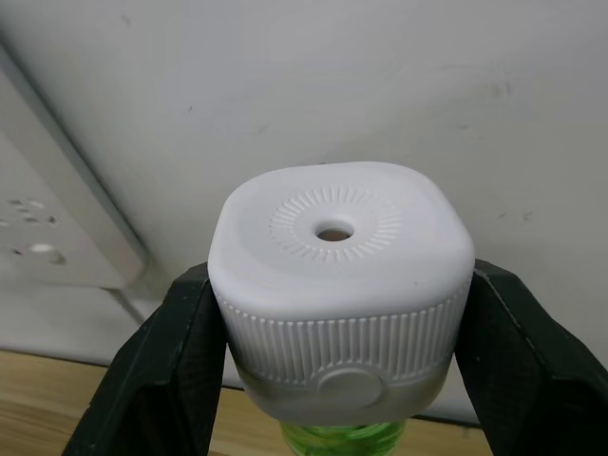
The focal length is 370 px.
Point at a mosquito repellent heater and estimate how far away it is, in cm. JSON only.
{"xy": [341, 286], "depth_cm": 6.6}
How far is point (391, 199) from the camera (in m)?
0.092
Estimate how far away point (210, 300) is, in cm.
7.9
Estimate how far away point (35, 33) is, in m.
0.162
